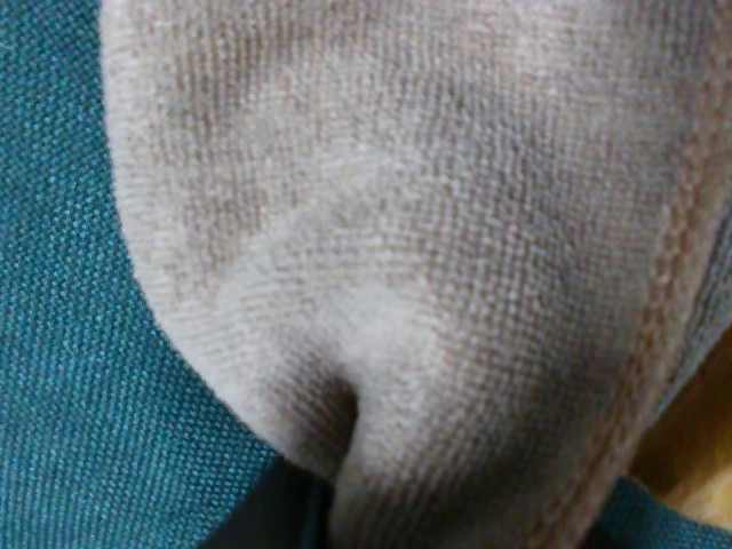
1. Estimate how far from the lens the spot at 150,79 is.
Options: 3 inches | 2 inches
3 inches
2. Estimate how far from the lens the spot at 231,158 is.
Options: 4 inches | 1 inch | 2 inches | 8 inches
4 inches
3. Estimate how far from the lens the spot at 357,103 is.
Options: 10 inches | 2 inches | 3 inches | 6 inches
3 inches
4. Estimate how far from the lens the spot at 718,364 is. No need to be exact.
4 inches
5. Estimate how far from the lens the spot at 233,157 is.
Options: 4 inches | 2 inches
4 inches
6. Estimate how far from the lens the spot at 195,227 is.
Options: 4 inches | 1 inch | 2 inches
4 inches
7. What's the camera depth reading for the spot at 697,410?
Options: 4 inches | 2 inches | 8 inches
4 inches
